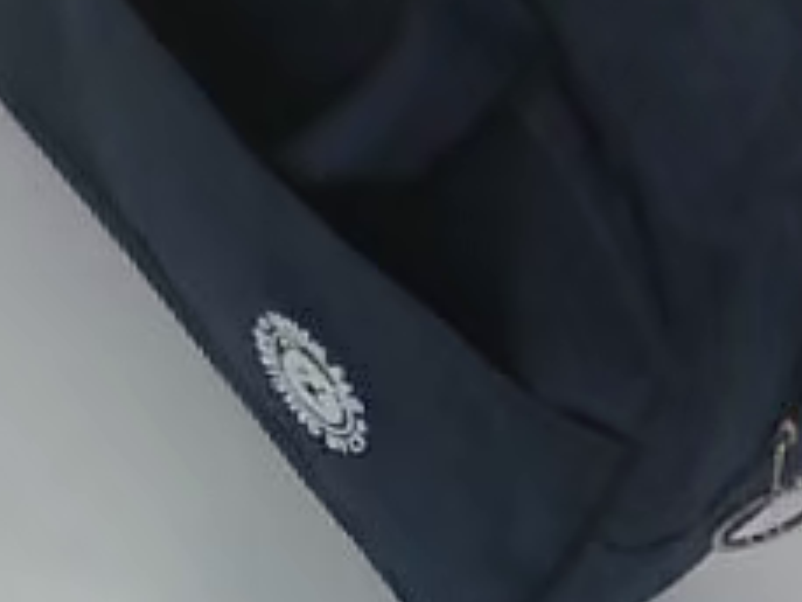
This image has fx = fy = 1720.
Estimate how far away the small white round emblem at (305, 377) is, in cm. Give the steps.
Physical span ≈ 3.1 cm
Endpoints: (260, 320), (363, 449)
Span in pixels = √((363 − 260)² + (449 − 320)²) = 165 px
Depth = focal length × physical span / span in pixels = 1720 × 3.1 / 165 = 32.3 cm
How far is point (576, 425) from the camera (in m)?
0.278
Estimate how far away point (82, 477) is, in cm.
41.3
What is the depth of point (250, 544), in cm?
41.5
